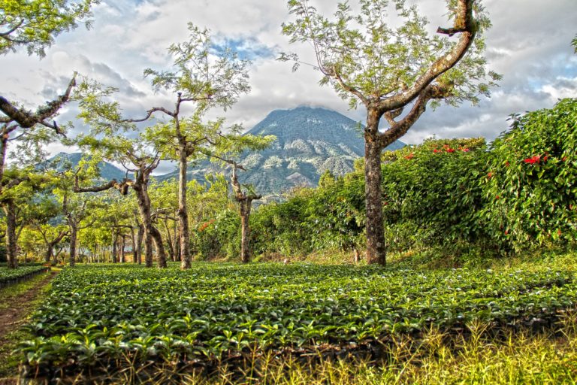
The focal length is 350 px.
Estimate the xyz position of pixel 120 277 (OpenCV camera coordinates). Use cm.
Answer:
(-409, 208, 848)

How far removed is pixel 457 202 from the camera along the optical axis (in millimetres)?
9148

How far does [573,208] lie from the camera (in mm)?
6801

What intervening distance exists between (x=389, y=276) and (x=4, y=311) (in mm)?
9442

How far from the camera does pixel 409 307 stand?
369cm

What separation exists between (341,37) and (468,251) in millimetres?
7408

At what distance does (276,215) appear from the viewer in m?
19.0

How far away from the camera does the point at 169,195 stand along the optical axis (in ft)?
101

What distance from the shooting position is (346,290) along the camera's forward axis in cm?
484

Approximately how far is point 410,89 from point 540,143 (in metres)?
3.41

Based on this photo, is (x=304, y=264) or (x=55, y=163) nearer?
(x=304, y=264)

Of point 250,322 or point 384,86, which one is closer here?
point 250,322

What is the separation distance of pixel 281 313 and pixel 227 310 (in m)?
0.67

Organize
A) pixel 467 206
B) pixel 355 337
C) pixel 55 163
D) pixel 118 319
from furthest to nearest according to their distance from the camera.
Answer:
pixel 55 163
pixel 467 206
pixel 118 319
pixel 355 337

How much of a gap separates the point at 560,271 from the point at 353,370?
16.6 feet

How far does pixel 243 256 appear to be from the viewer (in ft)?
57.8

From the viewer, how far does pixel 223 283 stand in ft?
20.7

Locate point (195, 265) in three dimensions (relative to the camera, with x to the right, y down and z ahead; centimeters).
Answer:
(-481, 379, 1803)

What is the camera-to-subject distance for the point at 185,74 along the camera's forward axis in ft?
42.3

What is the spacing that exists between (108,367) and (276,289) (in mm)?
2904

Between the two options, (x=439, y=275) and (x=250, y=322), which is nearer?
(x=250, y=322)

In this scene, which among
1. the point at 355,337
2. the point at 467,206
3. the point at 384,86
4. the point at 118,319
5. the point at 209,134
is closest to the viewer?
the point at 355,337

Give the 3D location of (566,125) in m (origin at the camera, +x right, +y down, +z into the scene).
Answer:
(5.50, -1.31, 6.88)
